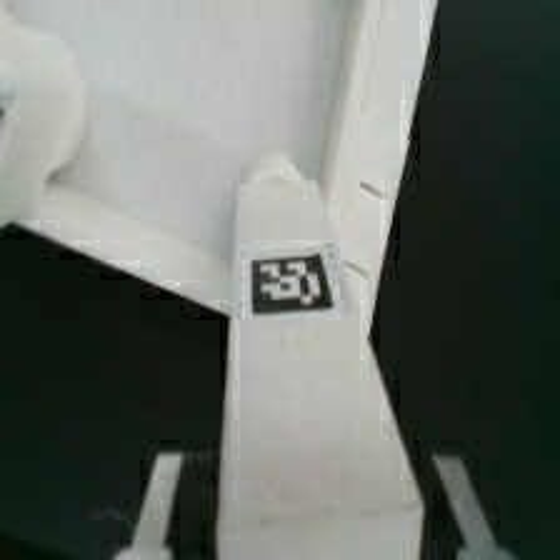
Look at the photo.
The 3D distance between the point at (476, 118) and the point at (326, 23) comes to 0.080 metres.
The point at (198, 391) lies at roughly 0.203 metres from the camera.
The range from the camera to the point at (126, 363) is 0.197 metres.
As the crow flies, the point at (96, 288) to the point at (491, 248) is 0.199 metres.
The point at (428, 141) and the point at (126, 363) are 0.162 metres apart.
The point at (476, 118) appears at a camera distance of 0.196 metres.
